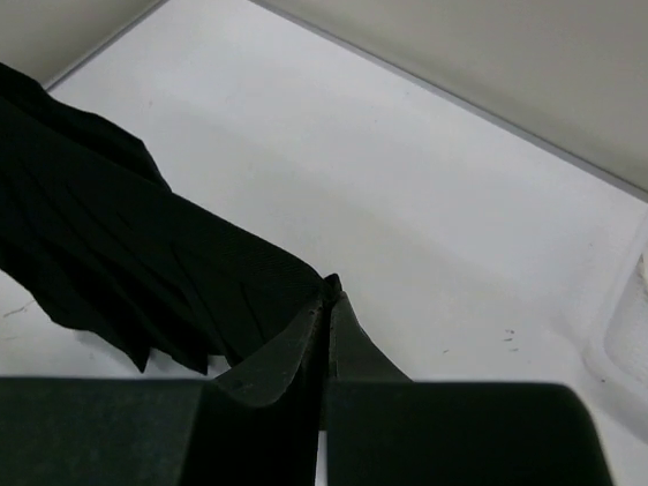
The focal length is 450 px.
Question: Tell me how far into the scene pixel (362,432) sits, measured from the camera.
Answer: 3 cm.

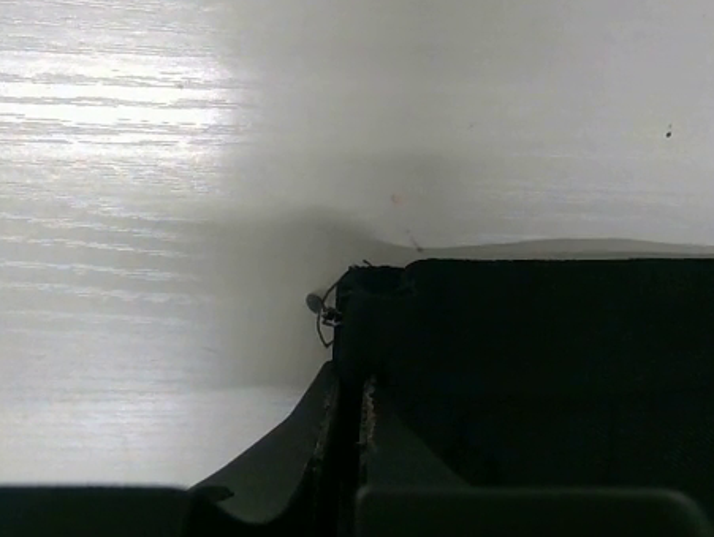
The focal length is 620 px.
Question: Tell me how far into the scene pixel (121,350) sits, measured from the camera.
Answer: 15 cm.

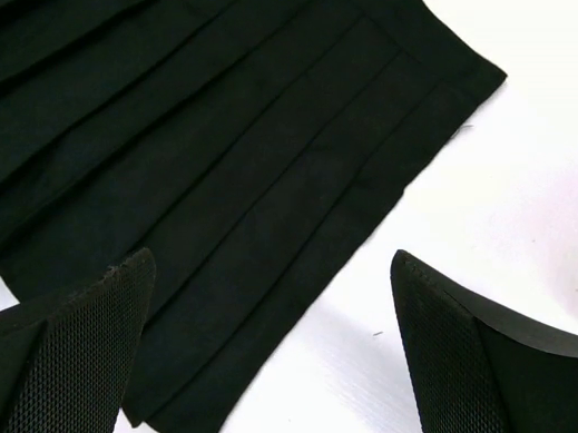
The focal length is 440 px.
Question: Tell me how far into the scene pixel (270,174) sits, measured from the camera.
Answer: 35 cm.

